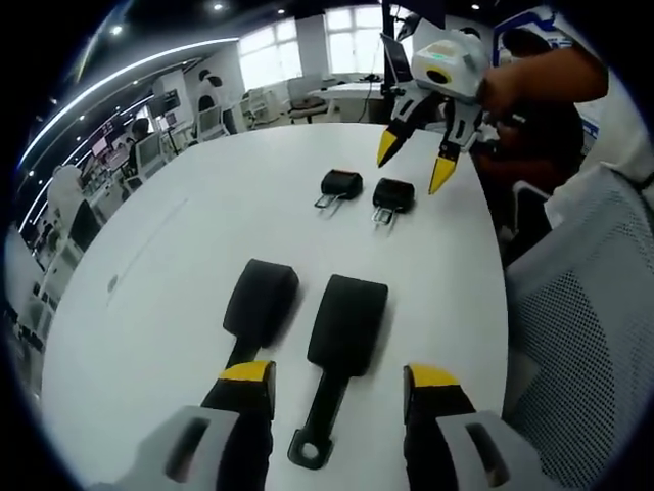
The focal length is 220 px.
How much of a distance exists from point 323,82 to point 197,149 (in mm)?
2612

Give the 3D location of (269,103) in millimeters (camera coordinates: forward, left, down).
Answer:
(3002, 1189, -2839)

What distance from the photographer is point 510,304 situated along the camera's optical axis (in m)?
0.18

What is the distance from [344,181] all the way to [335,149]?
18.7 centimetres

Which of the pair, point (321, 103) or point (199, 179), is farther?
point (321, 103)

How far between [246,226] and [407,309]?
0.23m

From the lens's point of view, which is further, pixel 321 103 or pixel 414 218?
pixel 321 103

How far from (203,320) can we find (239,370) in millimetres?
151

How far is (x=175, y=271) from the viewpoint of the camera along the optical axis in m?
0.25

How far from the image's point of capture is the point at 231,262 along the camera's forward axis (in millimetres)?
244

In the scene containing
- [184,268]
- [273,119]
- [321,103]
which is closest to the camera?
[184,268]

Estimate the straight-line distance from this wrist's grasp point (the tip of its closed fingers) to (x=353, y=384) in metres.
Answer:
0.05

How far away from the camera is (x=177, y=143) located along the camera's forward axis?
6.337ft

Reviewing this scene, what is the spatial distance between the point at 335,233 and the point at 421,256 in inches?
4.05

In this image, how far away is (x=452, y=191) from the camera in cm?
29.8

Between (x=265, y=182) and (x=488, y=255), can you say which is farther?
(x=265, y=182)

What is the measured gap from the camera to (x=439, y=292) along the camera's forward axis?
193mm

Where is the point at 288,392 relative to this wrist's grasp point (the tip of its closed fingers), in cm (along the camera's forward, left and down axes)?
(3.3, 4.1, 4.7)

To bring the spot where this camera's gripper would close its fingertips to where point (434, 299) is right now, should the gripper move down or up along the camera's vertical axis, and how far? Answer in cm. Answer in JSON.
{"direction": "up", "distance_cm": 2.3}

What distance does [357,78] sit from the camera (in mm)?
2438

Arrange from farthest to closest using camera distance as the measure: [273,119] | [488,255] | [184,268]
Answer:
[273,119] → [184,268] → [488,255]

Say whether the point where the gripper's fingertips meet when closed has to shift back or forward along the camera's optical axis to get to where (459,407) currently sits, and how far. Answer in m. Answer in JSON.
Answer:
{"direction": "back", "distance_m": 0.056}

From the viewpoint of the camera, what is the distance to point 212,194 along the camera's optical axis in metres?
0.37

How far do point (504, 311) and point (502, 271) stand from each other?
54mm

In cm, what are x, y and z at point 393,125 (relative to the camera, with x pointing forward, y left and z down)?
(22.3, -7.3, -16.9)

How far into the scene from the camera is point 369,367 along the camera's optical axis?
0.16 m

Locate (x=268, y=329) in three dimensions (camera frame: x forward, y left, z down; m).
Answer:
(0.170, 0.057, 0.058)
